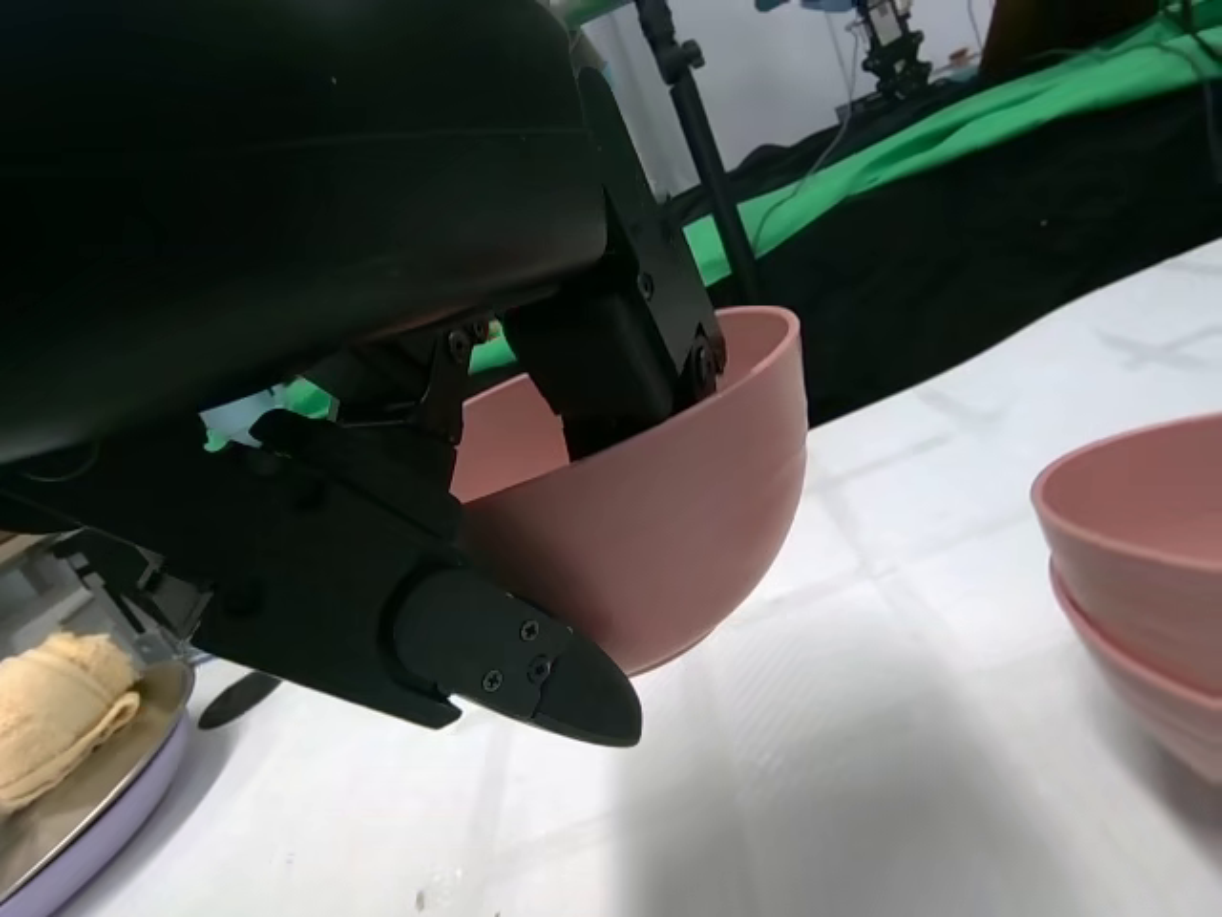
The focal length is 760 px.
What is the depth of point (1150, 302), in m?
0.440
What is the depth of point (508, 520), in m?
0.125
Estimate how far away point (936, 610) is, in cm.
27.6
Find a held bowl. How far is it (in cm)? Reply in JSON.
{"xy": [659, 507], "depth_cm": 12.6}
